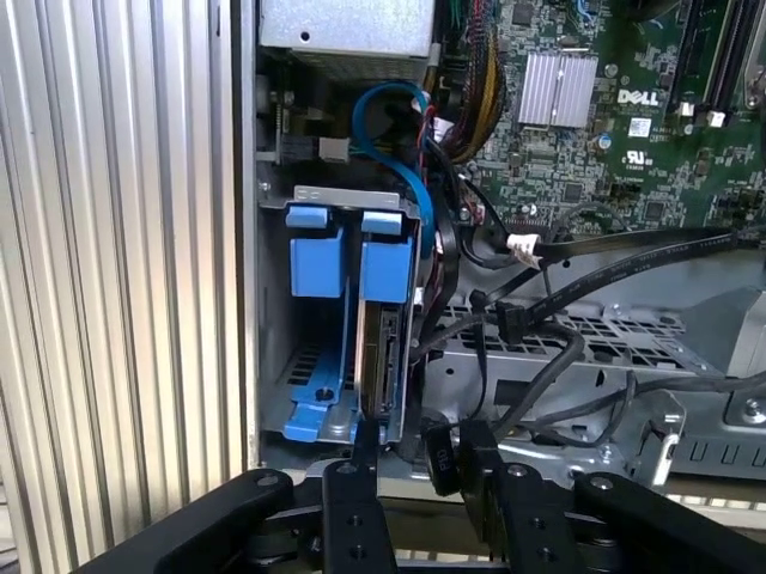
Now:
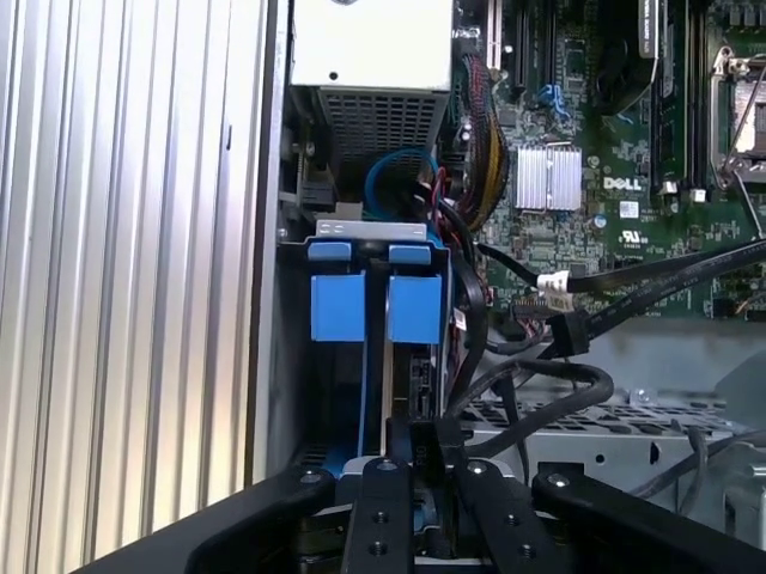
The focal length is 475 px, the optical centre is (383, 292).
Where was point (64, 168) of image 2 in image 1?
[48, 55]
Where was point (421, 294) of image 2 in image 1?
[392, 260]
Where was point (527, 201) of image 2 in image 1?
[530, 116]
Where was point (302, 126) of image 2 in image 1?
[279, 71]
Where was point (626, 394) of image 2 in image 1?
[602, 306]
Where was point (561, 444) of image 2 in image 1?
[519, 367]
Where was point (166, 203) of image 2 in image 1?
[160, 99]
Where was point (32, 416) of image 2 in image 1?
[67, 299]
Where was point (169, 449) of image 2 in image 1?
[187, 330]
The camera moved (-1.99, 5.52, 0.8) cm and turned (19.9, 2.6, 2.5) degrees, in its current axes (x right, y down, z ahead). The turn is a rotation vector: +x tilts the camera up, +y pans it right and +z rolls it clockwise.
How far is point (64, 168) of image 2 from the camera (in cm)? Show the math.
Match in image 1: (48, 55)
Lens distortion: small
With the camera's turn undone = (48, 55) rotated by (-19.9, -2.6, -2.5) degrees = (44, 246)
Shift in y = 246 - 168 = 78 px
Pixels from centre = 246 - 292 = -46 px
Depth = (focal length * move down - pixels from centre * move ahead) / shift = (475 * 5.52 - (-46) * 0.8) / 78 = (2622 - (-36.8)) / 78 = 2658.8 / 78 = 34.1 cm
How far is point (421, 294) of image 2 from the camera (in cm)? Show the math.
Match in image 1: (392, 260)
Lens distortion: small
With the camera's turn undone = (392, 260) rotated by (-19.9, -2.6, -2.5) degrees = (372, 429)
Shift in y = 429 - 294 = 135 px
Pixels from centre = 429 - 292 = 137 px
Depth = (focal length * move down - pixels from centre * move ahead) / shift = (475 * 5.52 - 137 * 0.8) / 135 = (2622 - 109.6) / 135 = 2512.4 / 135 = 18.6 cm
